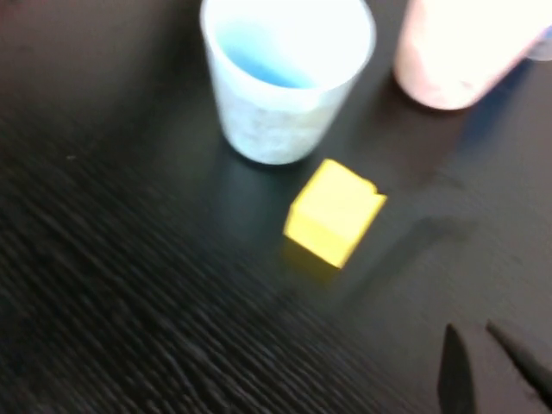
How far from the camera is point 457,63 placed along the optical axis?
0.31 metres

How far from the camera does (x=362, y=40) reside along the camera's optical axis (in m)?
0.26

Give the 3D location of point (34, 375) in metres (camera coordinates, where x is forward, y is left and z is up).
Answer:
(0.254, 0.113, -0.079)

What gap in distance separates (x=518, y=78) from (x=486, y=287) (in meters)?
0.17

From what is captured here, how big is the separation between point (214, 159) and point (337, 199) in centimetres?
8.7

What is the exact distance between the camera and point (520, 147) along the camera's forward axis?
1.175ft

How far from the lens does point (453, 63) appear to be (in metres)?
0.31

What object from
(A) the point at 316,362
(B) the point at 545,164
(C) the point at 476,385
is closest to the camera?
(C) the point at 476,385

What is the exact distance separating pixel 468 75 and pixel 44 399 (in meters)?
0.29

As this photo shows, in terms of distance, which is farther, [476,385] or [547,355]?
[547,355]

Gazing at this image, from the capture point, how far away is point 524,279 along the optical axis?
1.040 feet

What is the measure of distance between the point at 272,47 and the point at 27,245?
6.92 inches

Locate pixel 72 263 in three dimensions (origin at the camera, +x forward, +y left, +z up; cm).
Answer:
(28.0, 10.5, -2.7)

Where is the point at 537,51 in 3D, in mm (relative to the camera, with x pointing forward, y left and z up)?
(397, -203, 123)

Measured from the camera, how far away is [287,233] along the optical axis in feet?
0.99

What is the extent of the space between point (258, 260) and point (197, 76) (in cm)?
13.4

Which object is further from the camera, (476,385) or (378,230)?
(378,230)

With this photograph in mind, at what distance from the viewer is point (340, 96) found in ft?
0.85

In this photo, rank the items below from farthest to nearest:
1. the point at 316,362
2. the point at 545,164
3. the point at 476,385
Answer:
the point at 545,164 > the point at 316,362 > the point at 476,385

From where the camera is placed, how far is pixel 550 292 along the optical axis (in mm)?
315

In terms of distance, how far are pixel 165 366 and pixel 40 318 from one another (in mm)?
68

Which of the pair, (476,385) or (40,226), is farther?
(40,226)

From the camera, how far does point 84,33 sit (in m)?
0.34
